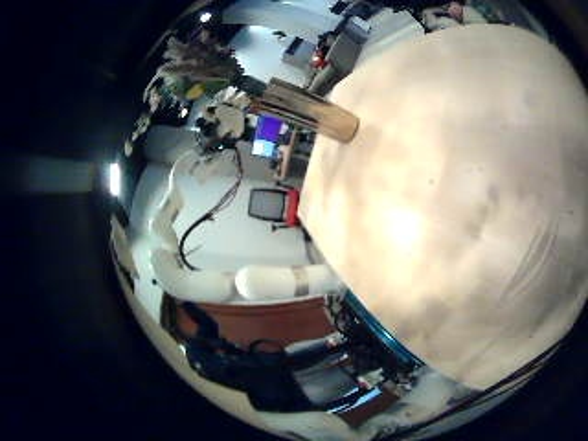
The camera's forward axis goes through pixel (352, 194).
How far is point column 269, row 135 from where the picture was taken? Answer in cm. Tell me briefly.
Looks like 163.0 cm.

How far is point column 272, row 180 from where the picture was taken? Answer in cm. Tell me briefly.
Looks like 222.9 cm.

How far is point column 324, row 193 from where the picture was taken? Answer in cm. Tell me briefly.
Looks like 48.6 cm.

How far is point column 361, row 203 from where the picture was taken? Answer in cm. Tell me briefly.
Looks like 32.9 cm.

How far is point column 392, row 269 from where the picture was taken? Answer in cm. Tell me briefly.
Looks like 23.2 cm.

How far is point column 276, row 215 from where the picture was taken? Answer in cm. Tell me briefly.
Looks like 172.4 cm.

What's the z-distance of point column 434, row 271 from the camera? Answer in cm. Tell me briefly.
It's 17.5 cm away.

